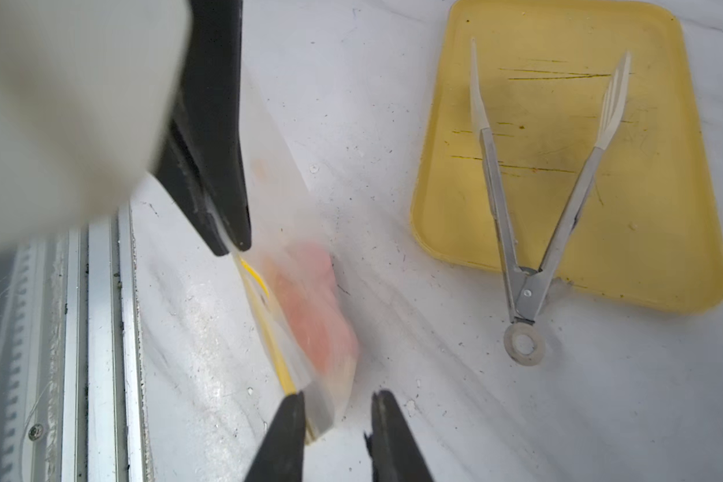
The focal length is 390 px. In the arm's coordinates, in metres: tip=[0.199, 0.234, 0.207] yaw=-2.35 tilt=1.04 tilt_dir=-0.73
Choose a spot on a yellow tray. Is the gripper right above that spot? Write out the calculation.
Yellow tray: pixel (647, 252)
Where the gripper would land: (360, 442)
Error right in the picture ≈ 0.219 m
Error up in the picture ≈ 0.115 m
Picture right, in the arm's axes = (cos(yaw), sin(yaw)) = (cos(-2.35), sin(-2.35)) = (-0.703, -0.711)
Picture up, in the arm's axes = (-sin(yaw), cos(yaw)) = (0.711, -0.703)
Move = error right * picture right + error up * picture up = 0.219 * (-0.703, -0.711) + 0.115 * (0.711, -0.703) = (-0.072, -0.237) m
New position = tip + move = (0.199, 0.234) + (-0.072, -0.237) = (0.127, -0.003) m
Distance to move = sqrt((-0.072)^2 + (-0.237)^2) = 0.248 m
Lined up (within 0.02 m)? 0.248 >= 0.02, so no
